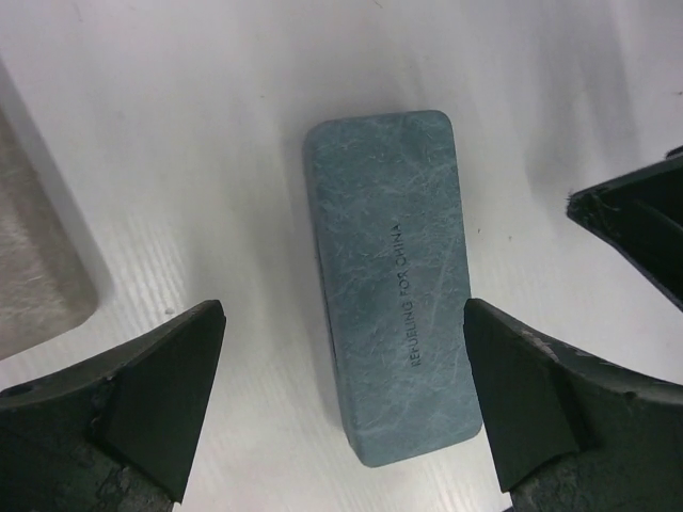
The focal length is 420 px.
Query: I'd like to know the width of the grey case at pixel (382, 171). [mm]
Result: I'd say 67mm.
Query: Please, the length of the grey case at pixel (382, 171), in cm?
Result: Maybe 15.7cm.
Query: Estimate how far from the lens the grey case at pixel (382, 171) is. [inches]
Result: Depth: 7.0in.
